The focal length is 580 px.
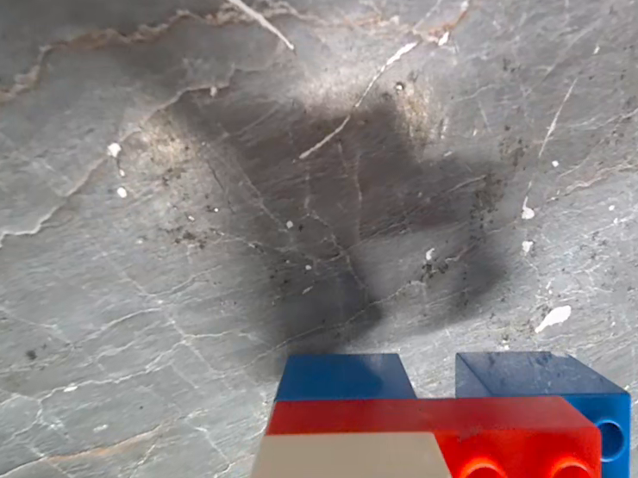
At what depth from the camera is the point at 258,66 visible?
0.109m

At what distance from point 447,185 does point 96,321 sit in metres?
0.088

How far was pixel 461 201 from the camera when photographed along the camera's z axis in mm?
142

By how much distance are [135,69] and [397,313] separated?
0.093 m

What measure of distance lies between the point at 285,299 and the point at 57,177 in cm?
6.0

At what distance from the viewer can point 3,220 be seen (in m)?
0.118

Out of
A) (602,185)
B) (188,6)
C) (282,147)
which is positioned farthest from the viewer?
(602,185)

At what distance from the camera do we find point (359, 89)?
117 mm

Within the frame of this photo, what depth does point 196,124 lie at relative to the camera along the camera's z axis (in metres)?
0.114

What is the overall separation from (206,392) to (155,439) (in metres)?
0.024

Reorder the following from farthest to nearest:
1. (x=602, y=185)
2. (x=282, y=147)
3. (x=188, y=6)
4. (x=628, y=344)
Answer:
(x=628, y=344)
(x=602, y=185)
(x=282, y=147)
(x=188, y=6)

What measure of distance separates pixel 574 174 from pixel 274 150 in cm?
7.8

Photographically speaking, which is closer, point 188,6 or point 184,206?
point 188,6

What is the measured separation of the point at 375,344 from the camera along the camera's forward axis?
0.560ft

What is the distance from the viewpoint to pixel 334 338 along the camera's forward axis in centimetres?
16.4

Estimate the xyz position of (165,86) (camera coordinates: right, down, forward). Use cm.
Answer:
(-2.7, -2.6, 10.8)

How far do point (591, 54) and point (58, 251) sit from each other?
120 mm

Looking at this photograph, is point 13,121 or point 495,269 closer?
point 13,121

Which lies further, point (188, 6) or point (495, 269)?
point (495, 269)

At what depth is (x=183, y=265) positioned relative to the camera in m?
0.135

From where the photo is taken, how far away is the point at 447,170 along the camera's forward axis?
0.443ft

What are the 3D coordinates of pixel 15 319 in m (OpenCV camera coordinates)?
(-0.067, 0.017, 0.135)

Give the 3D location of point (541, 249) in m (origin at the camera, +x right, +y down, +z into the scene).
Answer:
(0.063, 0.003, 0.161)
